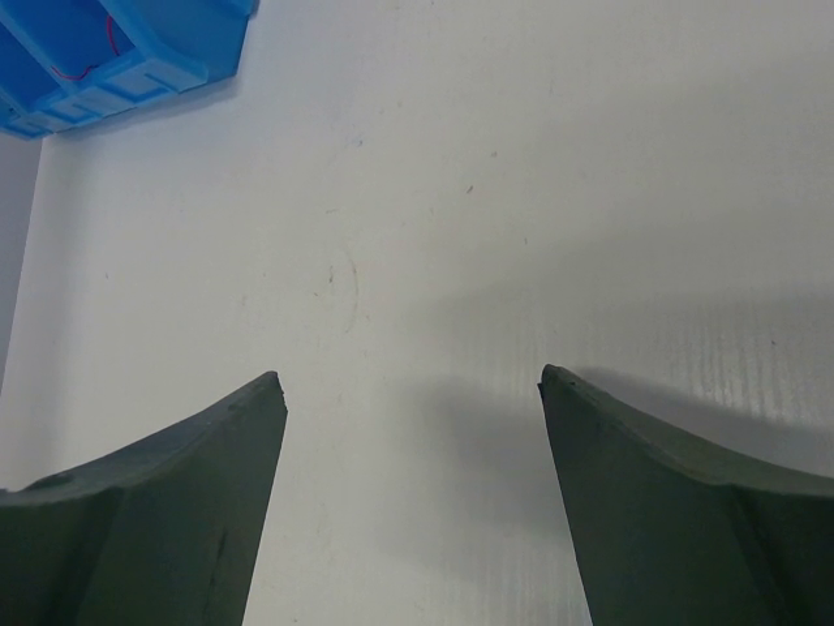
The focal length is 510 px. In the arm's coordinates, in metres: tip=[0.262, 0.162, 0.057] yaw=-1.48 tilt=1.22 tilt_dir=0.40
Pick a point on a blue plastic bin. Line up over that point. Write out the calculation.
Blue plastic bin: at (82, 61)
Where the gripper would land: (501, 391)
Gap right in the picture ≈ -0.315 m
Gap up in the picture ≈ 0.263 m
Picture right, in the arm's axes = (cos(yaw), sin(yaw)) = (cos(-1.48), sin(-1.48)) = (0.091, -0.996)
Picture up, in the arm's axes = (-sin(yaw), cos(yaw)) = (0.996, 0.091)
Move = gap right × picture right + gap up × picture up = -0.315 × (0.091, -0.996) + 0.263 × (0.996, 0.091) = (0.233, 0.338) m
New position = tip + move = (0.262, 0.162) + (0.233, 0.338) = (0.495, 0.500) m
Length of the move = √(0.233² + 0.338²) = 0.411 m
Lined up before moving (within 0.02 m)? 0.411 ≥ 0.02, so no
